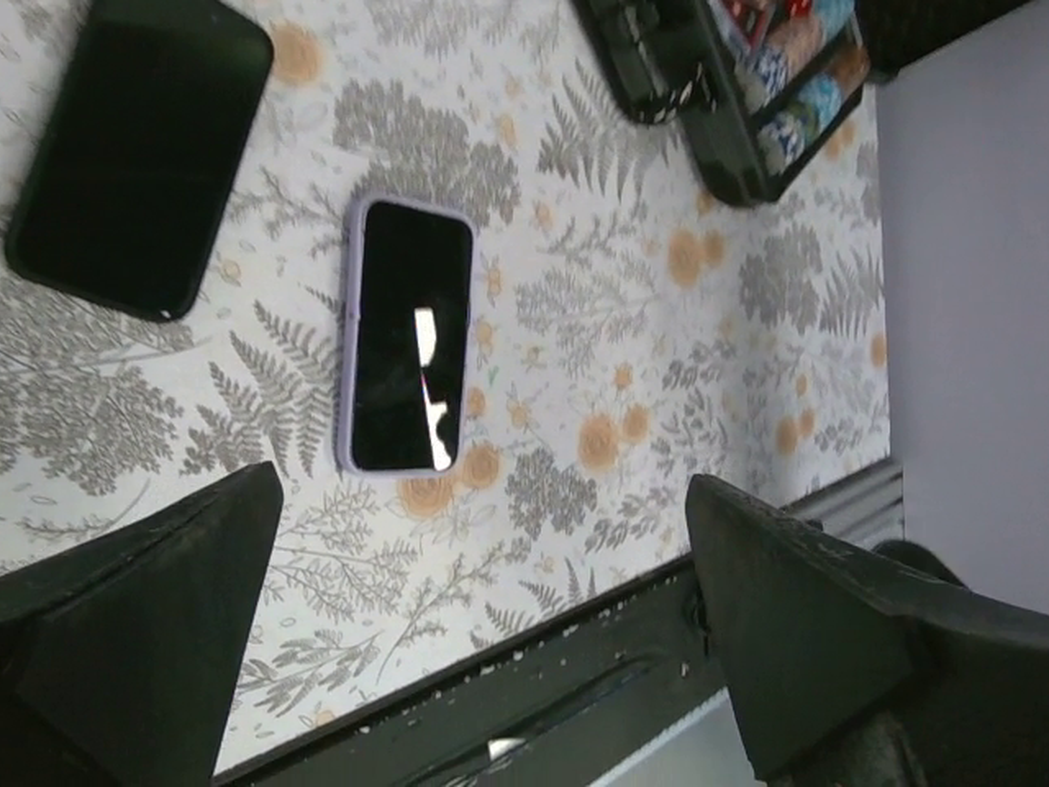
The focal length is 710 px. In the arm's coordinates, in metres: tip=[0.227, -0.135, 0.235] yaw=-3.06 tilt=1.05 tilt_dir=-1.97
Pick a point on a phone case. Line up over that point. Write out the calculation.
Phone case: pixel (369, 197)
Going straight down, the gripper lands at: (177, 444)
Offset right in the picture ≈ 0.092 m
Offset up in the picture ≈ 0.128 m
Picture right, in the arm's axes = (cos(yaw), sin(yaw)) = (cos(-3.06), sin(-3.06)) = (-0.997, -0.082)
Picture up, in the arm's axes = (-sin(yaw), cos(yaw)) = (0.082, -0.997)
Move = offset right × picture right + offset up × picture up = 0.092 × (-0.997, -0.082) + 0.128 × (0.082, -0.997) = (-0.081, -0.135) m
Goal = tip + move = (0.227, -0.135) + (-0.081, -0.135) = (0.146, -0.270) m
Length of the move = √((-0.081)² + (-0.135)²) = 0.157 m
Lined up before the move (within 0.02 m)? 0.157 ≥ 0.02, so no
